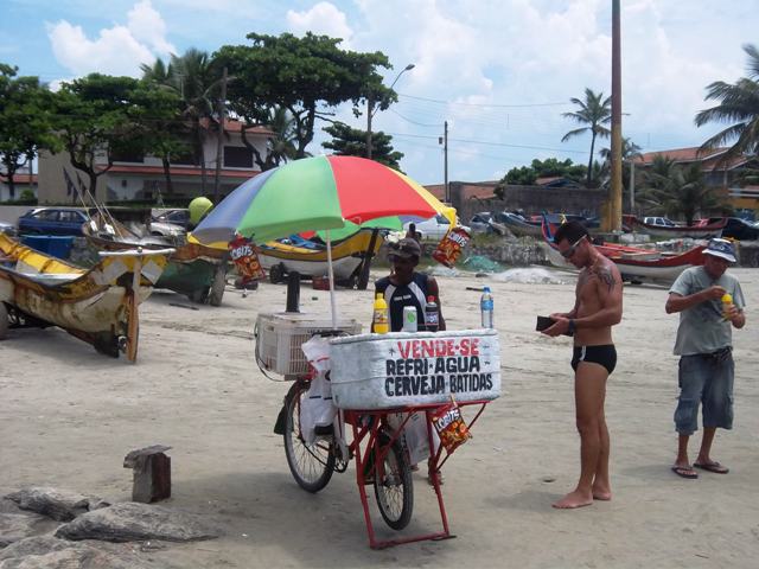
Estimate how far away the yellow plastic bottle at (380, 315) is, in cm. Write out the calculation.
Endpoints: (381, 292), (380, 334)
True size: about 20.4 cm
Apparent size = sqrt((381 - 380)^2 + (334 - 292)^2) = 42 px
Focal length: about 1030 px
Depth = focal length * true size / apparent size = 1030 * 20.4 / 42 = 500.3 cm
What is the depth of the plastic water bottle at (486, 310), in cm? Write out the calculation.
Endpoints: (486, 286), (486, 328)
True size: about 22.0 cm
Apparent size = 328 - 286 = 42 px
Depth = focal length * true size / apparent size = 1030 * 22.0 / 42 = 539.5 cm
